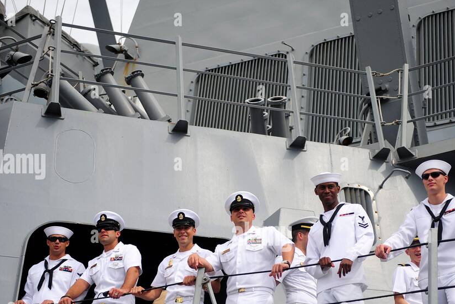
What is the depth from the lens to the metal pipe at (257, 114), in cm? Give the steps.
Edges: (255, 97), (258, 134)
Real size across the line of sight ~ 31.9 cm
Apparent size = sqrt((258 - 255)**2 + (134 - 97)**2) = 37 px
Focal length ~ 790 px
Depth = focal length * real size / apparent size = 790 * 31.9 / 37 = 681.1 cm
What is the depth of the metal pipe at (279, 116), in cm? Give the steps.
Edges: (276, 96), (280, 137)
Real size across the line of sight ~ 35.0 cm
Apparent size = sqrt((280 - 276)**2 + (137 - 96)**2) = 41 px
Depth = focal length * real size / apparent size = 790 * 35.0 / 41 = 674.4 cm
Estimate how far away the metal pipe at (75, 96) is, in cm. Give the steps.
Edges: (60, 79), (94, 112)
Real size across the line of sight ~ 38.9 cm
Apparent size = sqrt((94 - 60)**2 + (112 - 79)**2) = 47 px
Depth = focal length * real size / apparent size = 790 * 38.9 / 47 = 653.9 cm
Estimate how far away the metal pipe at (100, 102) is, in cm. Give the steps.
Edges: (89, 86), (111, 114)
Real size across the line of sight ~ 34.5 cm
Apparent size = sqrt((111 - 89)**2 + (114 - 86)**2) = 36 px
Depth = focal length * real size / apparent size = 790 * 34.5 / 36 = 757.1 cm
